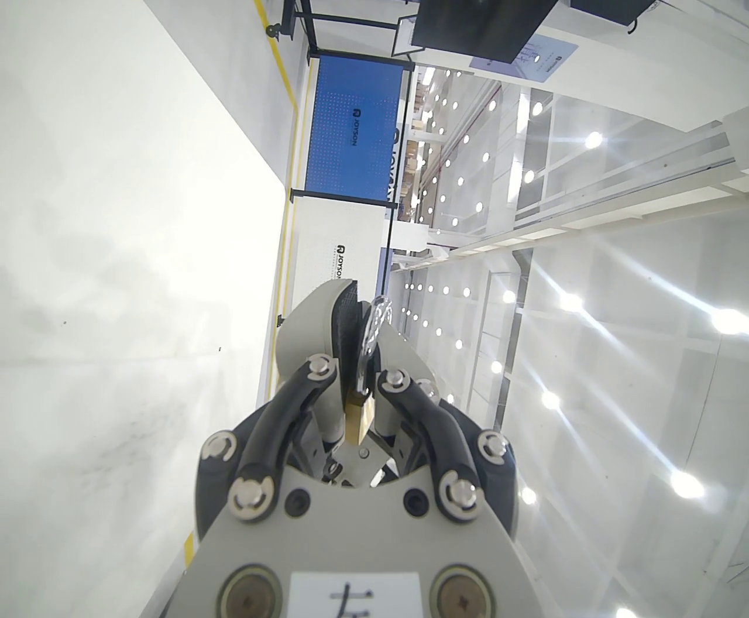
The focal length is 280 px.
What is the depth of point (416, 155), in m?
7.83
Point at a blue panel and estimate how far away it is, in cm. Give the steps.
Pixel: (350, 133)
Edges: (343, 194), (361, 60)
Apparent size = √((361 - 343)² + (194 - 60)²) = 135 px
True size ≈ 140.9 cm
Depth = focal length · true size / apparent size = 280 · 140.9 / 135 = 292.2 cm
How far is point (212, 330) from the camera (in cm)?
38.5
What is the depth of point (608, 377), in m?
5.03
